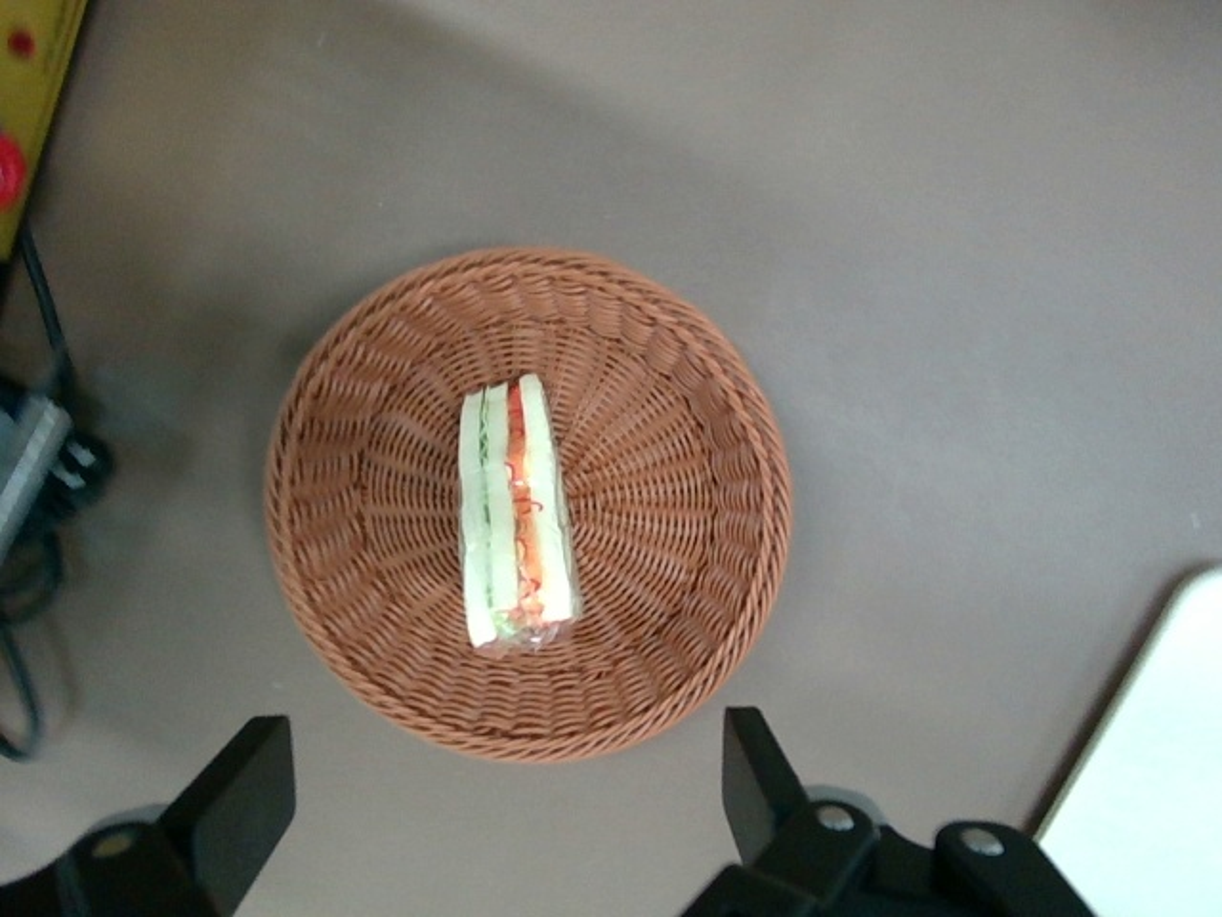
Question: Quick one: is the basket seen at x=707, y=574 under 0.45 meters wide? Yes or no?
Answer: Yes

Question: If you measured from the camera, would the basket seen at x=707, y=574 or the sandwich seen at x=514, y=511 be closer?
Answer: sandwich

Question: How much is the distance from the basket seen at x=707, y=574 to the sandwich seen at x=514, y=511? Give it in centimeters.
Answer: 14.1

